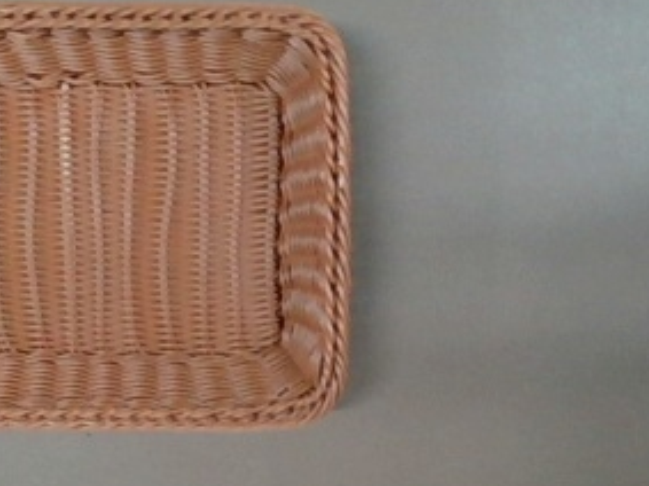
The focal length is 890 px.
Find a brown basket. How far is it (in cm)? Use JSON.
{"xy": [35, 216], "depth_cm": 57.4}
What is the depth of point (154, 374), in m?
0.578
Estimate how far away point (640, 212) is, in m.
0.593
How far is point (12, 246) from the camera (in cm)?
57.6
